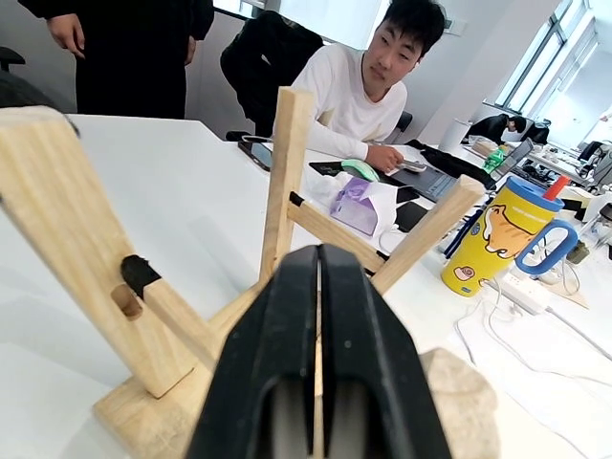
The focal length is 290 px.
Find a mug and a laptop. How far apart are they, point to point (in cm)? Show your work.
Mug: at (517, 220), depth ≈ 43.4 cm
Laptop: at (432, 184), depth ≈ 100.7 cm
Gap across the image ≈ 20.6 cm
Depth gap = 100.7 - 43.4 = 57.3 cm
Straight-line distance = sqrt(gap across the image^2 + depth gap^2) = sqrt(20.6^2 + 57.3^2) = 60.9 cm
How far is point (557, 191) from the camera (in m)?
0.42
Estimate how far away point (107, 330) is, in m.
0.18
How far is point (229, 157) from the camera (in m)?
0.69
